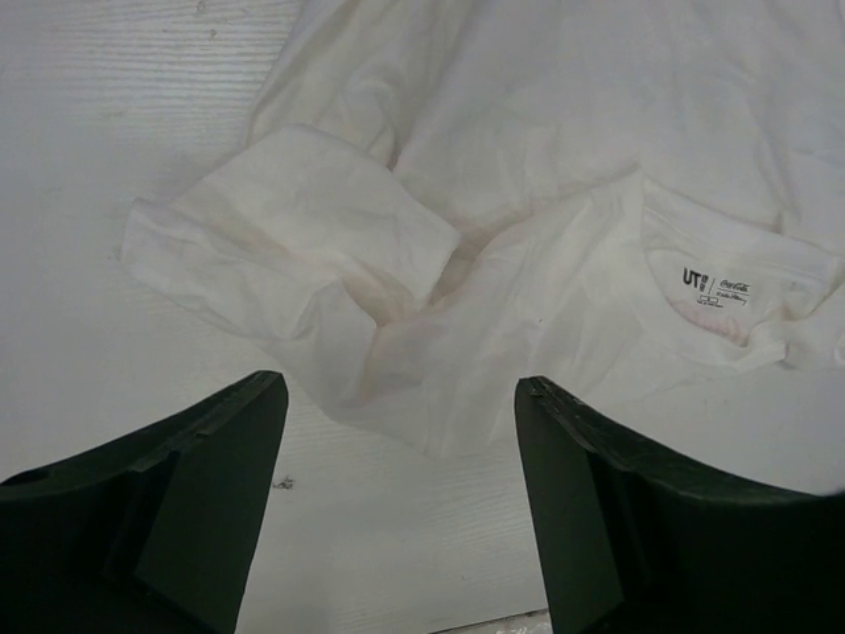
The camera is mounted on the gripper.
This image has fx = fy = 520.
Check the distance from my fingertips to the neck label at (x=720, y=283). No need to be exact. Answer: 11 inches.
